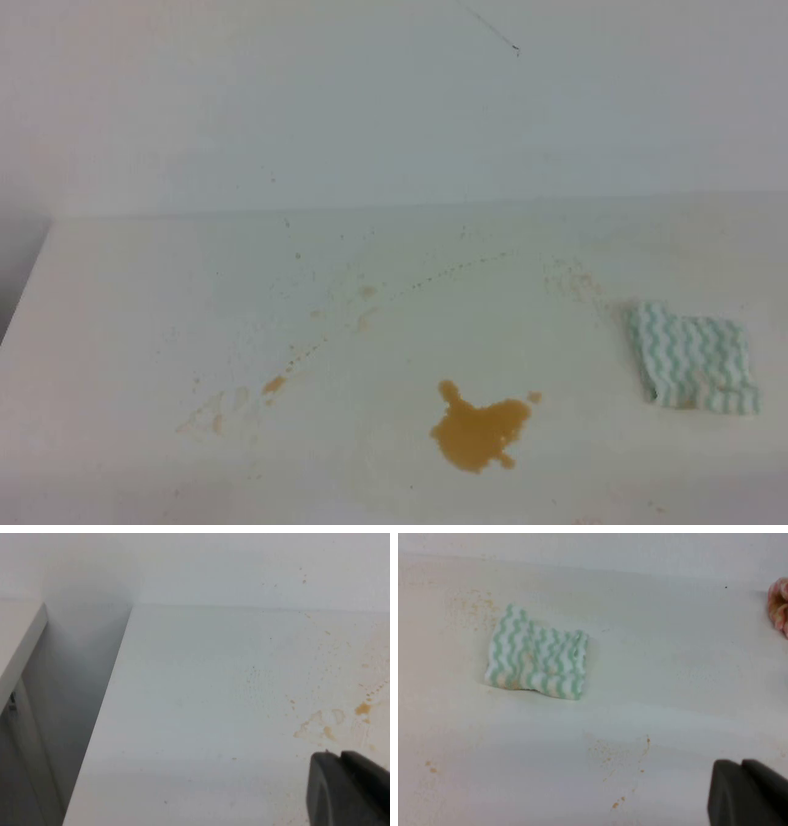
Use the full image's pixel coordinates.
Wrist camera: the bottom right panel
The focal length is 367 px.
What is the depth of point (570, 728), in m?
0.314
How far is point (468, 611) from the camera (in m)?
0.433
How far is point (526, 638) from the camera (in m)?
0.404
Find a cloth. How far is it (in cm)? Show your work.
Pixel: (537, 661)
Edge pixels: (490, 643), (585, 661)
Size in the image = √((585 - 490)² + (661 - 643)²) = 97 px
Physical size ≈ 10.0 cm
Depth = focal length · physical size / size in the image = 367 · 10.0 / 97 = 37.8 cm
